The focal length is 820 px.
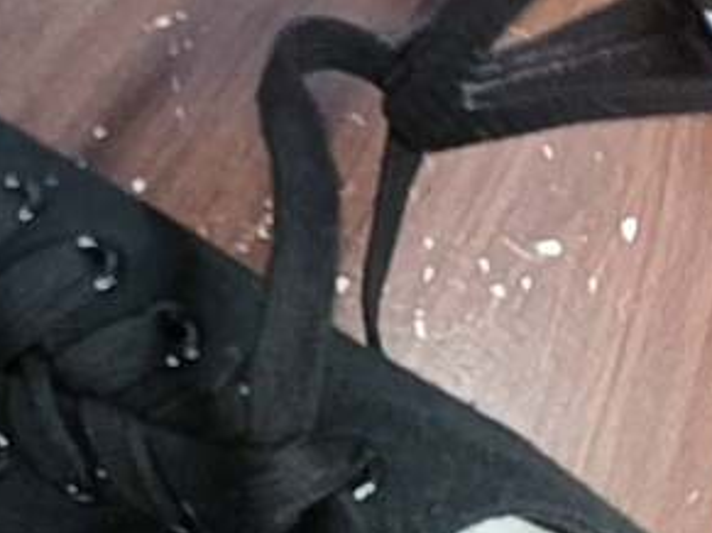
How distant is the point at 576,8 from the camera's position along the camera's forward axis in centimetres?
25.7

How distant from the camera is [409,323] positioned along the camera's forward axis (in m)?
0.193

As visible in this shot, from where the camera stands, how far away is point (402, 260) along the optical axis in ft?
0.646

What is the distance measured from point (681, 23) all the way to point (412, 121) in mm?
55

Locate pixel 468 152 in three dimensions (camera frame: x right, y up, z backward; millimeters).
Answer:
(30, 30, -216)

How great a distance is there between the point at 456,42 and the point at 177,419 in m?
0.079

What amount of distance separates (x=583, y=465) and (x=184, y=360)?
4.96 inches

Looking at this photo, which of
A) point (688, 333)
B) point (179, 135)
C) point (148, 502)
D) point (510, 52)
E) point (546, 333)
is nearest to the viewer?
point (148, 502)

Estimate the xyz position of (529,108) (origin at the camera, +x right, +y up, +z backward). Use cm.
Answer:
(3.2, 2.9, -14.8)

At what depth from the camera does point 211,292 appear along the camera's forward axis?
122mm

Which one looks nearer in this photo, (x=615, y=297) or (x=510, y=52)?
(x=510, y=52)

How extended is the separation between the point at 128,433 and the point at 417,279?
0.345 ft

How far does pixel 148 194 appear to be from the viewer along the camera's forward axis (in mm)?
176

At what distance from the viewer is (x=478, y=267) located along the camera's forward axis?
20.6 cm

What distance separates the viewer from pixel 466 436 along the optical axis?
121mm

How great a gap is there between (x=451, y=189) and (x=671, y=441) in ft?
0.306

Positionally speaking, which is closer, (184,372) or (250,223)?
(184,372)

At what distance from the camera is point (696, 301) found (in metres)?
0.236

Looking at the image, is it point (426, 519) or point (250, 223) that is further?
point (250, 223)

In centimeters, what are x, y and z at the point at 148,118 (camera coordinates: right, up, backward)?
(-4.7, 3.4, -18.2)

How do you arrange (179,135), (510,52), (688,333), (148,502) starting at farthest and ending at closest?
1. (688,333)
2. (179,135)
3. (510,52)
4. (148,502)

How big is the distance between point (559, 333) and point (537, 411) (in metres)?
0.022

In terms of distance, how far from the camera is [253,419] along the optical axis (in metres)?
0.104
